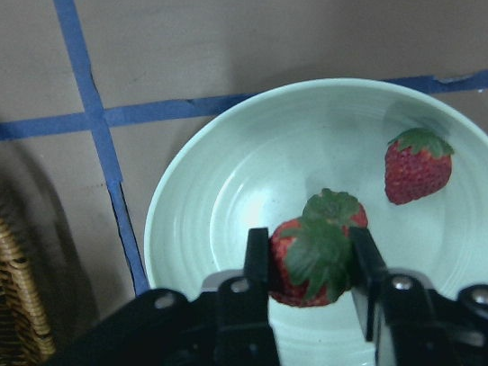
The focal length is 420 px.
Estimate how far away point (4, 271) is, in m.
0.236
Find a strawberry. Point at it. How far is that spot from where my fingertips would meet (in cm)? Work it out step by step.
Where the fingertips would meet: pixel (310, 250), depth ≈ 15.9 cm
Strawberry: pixel (418, 156), depth ≈ 19.3 cm
Forward = object depth − fingertip depth = 19.3 − 15.9 = 3.4 cm
Right of the fingertips ≈ 5.2 cm
Down from the fingertips ≈ -3.5 cm
Distance = √(forward² + right² + down²) = √(3.4² + 5.2² + (-3.5)²) = 7.1 cm
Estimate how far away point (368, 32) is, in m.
0.201
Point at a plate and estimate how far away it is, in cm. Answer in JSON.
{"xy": [300, 138], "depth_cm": 21.2}
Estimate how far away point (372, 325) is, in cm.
12.0
